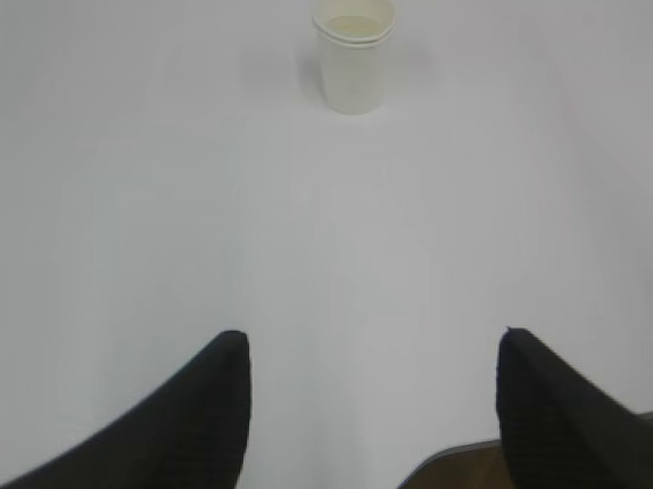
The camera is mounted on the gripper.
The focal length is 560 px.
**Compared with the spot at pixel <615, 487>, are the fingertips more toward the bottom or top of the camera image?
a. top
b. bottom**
a.

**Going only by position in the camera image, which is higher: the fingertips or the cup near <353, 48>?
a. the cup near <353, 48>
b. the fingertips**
a.

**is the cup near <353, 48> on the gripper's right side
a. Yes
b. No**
b.

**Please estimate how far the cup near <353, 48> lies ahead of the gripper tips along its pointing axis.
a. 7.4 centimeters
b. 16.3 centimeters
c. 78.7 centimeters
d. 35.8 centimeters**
d.

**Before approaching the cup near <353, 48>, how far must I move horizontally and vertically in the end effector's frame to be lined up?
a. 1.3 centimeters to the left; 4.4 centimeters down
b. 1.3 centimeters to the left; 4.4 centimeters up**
b.

